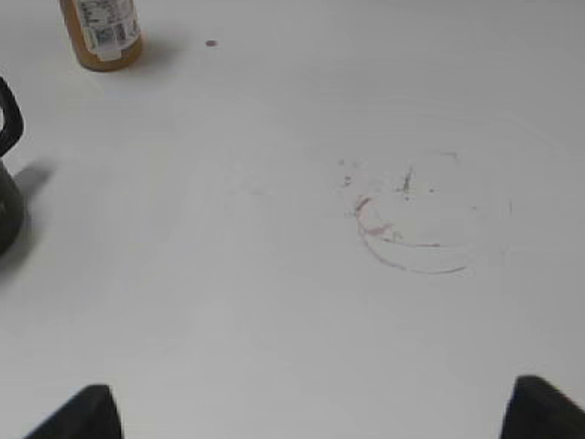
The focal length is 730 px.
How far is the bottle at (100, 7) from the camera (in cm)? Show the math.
True span ~ 4.8 cm
Edge pixels: (63, 16), (132, 1)
Span in the image = sqrt((132 - 63)**2 + (16 - 1)**2) = 71 px
Depth = focal length * true span / span in the image = 730 * 4.8 / 71 = 49.4 cm
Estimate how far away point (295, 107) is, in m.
0.514
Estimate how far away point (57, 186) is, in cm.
46.5
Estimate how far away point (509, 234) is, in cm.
43.3
